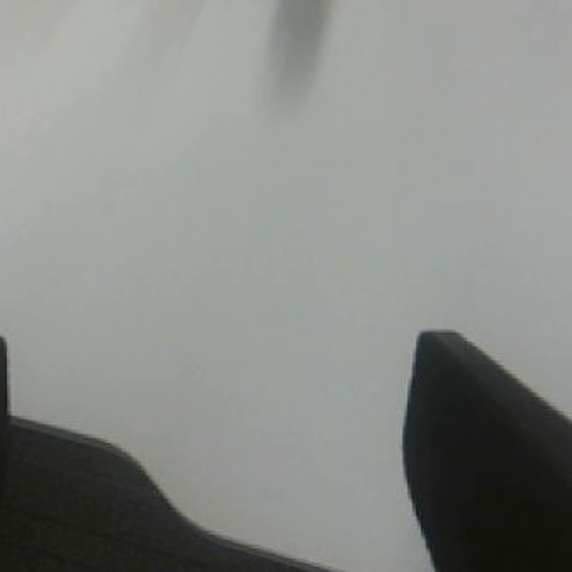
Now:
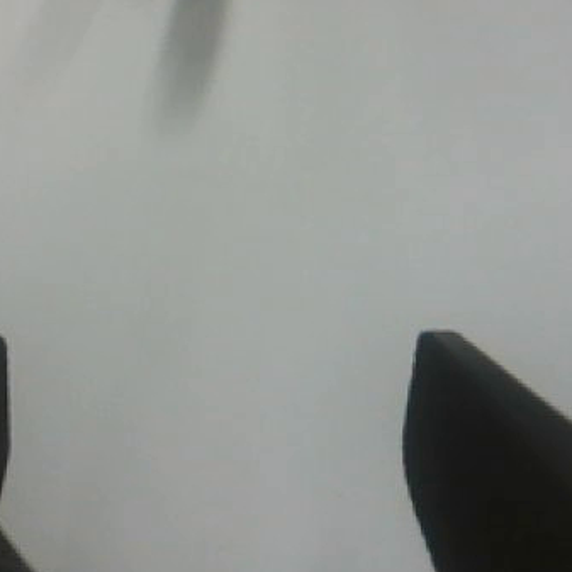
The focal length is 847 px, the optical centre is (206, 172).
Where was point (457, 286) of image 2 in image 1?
[564, 257]
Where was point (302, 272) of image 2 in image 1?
[411, 246]
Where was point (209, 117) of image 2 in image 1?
[318, 97]
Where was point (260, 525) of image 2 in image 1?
[376, 480]
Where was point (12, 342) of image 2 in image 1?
[147, 313]
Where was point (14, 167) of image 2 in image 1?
[139, 151]
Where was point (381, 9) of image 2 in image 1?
out of view
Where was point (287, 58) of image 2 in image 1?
[393, 33]
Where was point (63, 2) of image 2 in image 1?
out of view
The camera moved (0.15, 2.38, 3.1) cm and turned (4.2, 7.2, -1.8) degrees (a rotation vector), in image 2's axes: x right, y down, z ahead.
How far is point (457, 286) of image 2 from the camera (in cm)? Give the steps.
In image 1: (564, 257)
Lens distortion: small
Corrected for the turn = (564, 257) rotated by (-4.2, -7.2, 1.8) degrees = (444, 325)
Shift in y = 325 - 286 = 39 px
Pixels from centre = 325 - 172 = 153 px
Depth = (focal length * move down - pixels from centre * move ahead) / shift = (847 * 2.38 - 153 * 3.1) / 39 = (2015.86 - 474.3) / 39 = 1541.56 / 39 = 39.5 cm
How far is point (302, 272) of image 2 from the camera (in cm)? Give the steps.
In image 1: (411, 246)
Lens distortion: small
Corrected for the turn = (411, 246) rotated by (-4.2, -7.2, 1.8) degrees = (299, 312)
Shift in y = 312 - 272 = 40 px
Pixels from centre = 312 - 172 = 140 px
Depth = (focal length * move down - pixels from centre * move ahead) / shift = (847 * 2.38 - 140 * 3.1) / 40 = (2015.86 - 434) / 40 = 1581.86 / 40 = 39.5 cm
